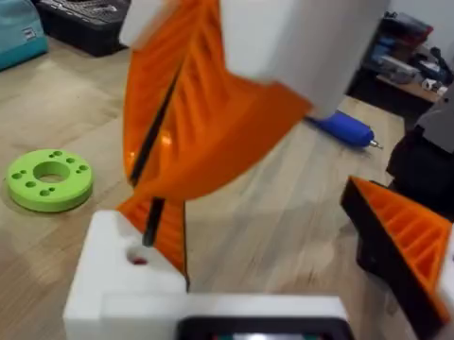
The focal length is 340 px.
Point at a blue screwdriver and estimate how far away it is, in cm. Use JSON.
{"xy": [342, 127], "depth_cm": 63.5}
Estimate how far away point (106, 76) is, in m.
0.64
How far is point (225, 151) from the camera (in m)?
0.11
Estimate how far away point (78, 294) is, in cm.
10.8
